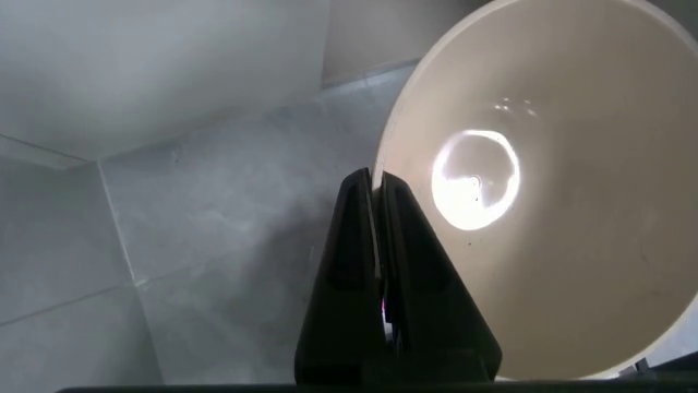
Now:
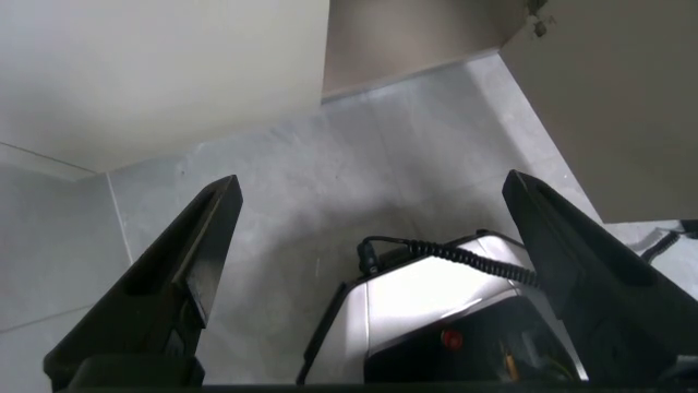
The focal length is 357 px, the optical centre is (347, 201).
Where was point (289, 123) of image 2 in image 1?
[286, 111]
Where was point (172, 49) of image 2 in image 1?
[168, 34]
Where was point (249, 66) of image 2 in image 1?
[248, 52]
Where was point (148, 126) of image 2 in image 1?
[142, 113]
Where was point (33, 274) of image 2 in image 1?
[24, 267]
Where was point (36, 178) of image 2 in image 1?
[24, 167]
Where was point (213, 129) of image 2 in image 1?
[209, 117]
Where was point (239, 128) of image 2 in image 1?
[235, 116]
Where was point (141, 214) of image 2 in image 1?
[134, 203]
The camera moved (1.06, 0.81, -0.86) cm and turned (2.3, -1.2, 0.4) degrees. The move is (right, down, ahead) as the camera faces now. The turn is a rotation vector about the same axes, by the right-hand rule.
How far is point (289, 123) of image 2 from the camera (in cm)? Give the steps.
Match in image 1: (286, 111)
Lens distortion: small
Corrected for the turn = (286, 111) rotated by (-2.3, 1.2, -0.4) degrees = (294, 127)
Shift in x = 294 - 289 = 5 px, too small to triangulate
Estimated depth ~ 71.6 cm
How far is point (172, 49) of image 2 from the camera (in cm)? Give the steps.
Match in image 1: (168, 34)
Lens distortion: small
Corrected for the turn = (168, 34) rotated by (-2.3, 1.2, -0.4) degrees = (179, 54)
Shift in x = 179 - 172 = 7 px, too small to triangulate
Estimated depth ~ 33.6 cm
